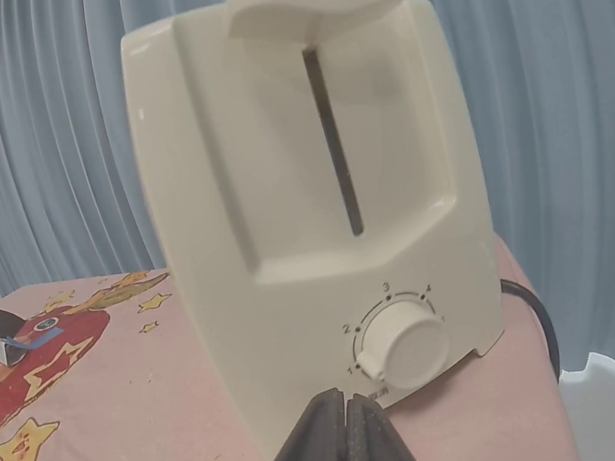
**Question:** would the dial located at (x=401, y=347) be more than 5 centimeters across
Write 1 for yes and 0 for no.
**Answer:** 0

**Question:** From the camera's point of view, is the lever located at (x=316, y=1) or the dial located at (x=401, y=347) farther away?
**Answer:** the dial

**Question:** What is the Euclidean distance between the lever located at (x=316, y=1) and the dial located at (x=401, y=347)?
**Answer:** 10.9 centimeters

